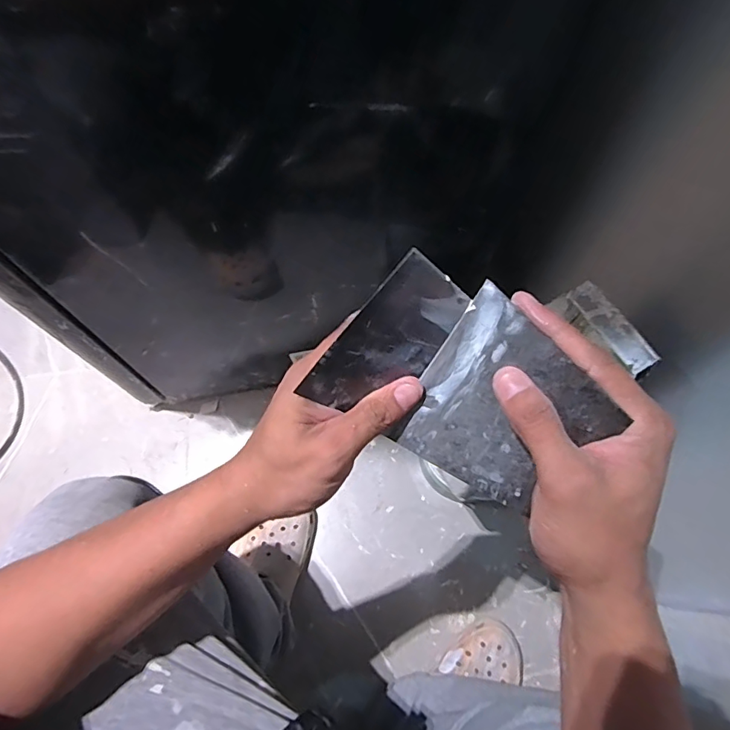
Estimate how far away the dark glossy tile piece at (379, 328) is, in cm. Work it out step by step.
Edges: (445, 274), (335, 409)
Physical size ≈ 9.5 cm
Apparent size = √((445 - 335)² + (409 - 274)²) = 174 px
Focal length ≈ 490 px
Distance = focal length · physical size / apparent size = 490 · 9.5 / 174 = 26.8 cm
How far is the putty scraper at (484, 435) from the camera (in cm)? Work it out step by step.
Edges: (476, 294), (622, 433)
Physical size ≈ 11.1 cm
Apparent size = √((622 - 476)² + (433 - 294)²) = 202 px
Distance = focal length · physical size / apparent size = 490 · 11.1 / 202 = 26.9 cm
